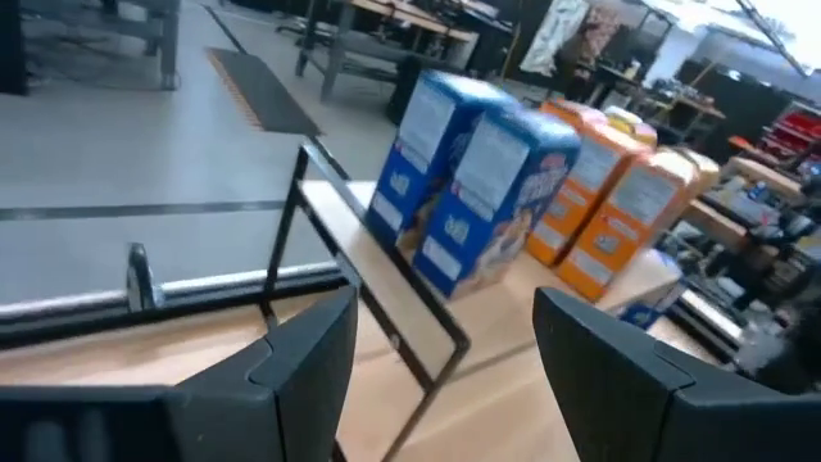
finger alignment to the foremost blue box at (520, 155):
0.049 meters to the right, then 0.018 meters up
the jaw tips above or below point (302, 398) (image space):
above
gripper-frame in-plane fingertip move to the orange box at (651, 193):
0.167 meters to the right, then 0.021 meters down
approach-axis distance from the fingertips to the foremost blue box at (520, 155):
0.135 meters
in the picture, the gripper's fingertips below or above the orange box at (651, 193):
below
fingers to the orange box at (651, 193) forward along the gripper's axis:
0.206 meters
